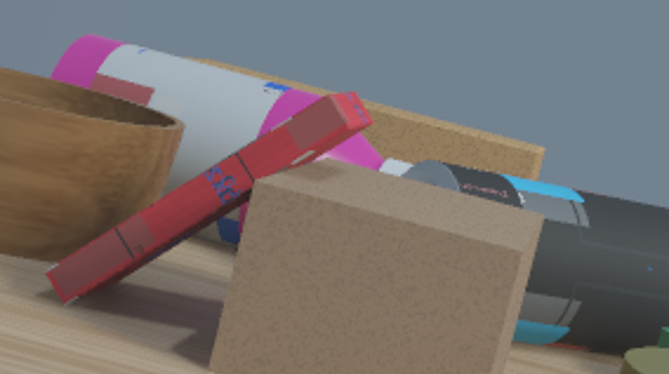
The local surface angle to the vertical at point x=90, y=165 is 7°.
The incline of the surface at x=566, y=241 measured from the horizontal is 62°.
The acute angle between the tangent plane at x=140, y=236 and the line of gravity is 0°.
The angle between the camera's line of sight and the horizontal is 6°.
